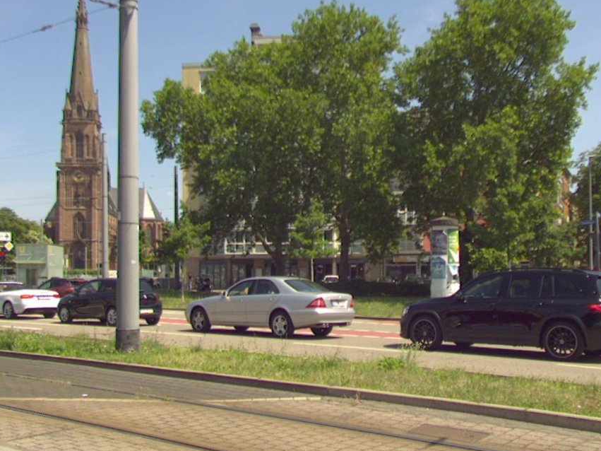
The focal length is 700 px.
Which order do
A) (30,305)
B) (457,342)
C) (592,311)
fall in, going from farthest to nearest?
(30,305), (457,342), (592,311)

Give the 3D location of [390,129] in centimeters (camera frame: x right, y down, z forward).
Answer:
(539, -565, 4290)

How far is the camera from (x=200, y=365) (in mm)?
10554

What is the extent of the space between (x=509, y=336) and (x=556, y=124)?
106 feet

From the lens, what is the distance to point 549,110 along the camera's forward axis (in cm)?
4170

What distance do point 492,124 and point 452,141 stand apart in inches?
96.3

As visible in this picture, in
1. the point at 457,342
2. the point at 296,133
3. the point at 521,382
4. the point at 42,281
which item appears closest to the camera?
the point at 521,382

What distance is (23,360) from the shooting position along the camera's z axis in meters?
12.3

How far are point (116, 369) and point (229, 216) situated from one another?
4509cm

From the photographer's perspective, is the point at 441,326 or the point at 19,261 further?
the point at 19,261

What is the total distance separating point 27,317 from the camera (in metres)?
25.2

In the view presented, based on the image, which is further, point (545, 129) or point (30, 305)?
point (545, 129)

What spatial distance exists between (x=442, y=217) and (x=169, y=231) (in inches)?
1066

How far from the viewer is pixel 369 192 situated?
143 ft

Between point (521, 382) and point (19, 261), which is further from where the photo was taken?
point (19, 261)

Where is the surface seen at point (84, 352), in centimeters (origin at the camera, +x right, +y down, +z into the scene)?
(-384, 220, 1242)

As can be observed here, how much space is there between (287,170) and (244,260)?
1467cm

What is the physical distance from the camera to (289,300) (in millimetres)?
17047

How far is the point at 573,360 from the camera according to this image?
12356 mm

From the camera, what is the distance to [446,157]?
39794mm

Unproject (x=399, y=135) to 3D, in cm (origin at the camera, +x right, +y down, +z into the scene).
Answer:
(598, -527, 4295)

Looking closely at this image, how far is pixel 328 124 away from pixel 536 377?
130ft

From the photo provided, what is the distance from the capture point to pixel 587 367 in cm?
1191
